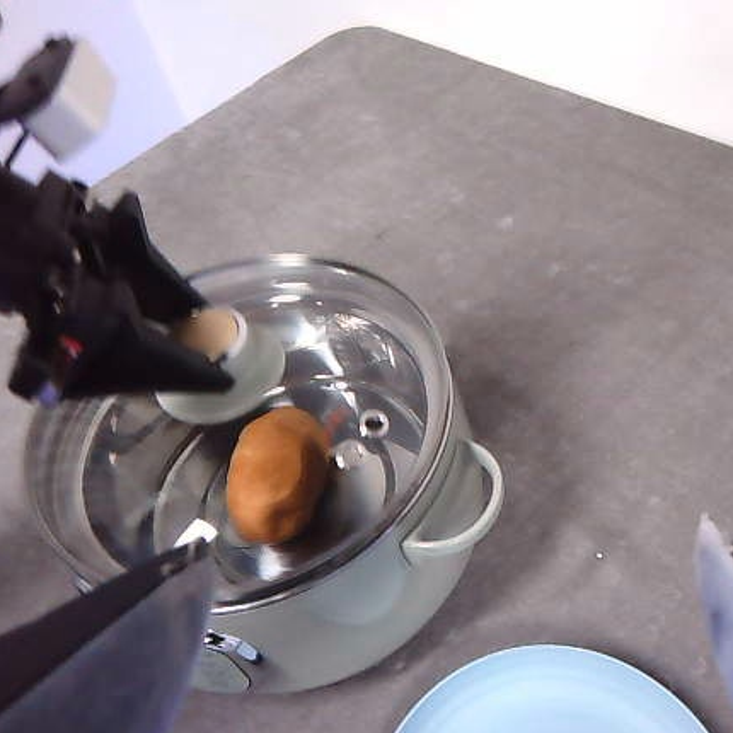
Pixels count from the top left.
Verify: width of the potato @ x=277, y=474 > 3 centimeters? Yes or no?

yes

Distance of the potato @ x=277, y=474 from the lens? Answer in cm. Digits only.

45.8

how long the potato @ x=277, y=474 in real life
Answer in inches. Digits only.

3.4

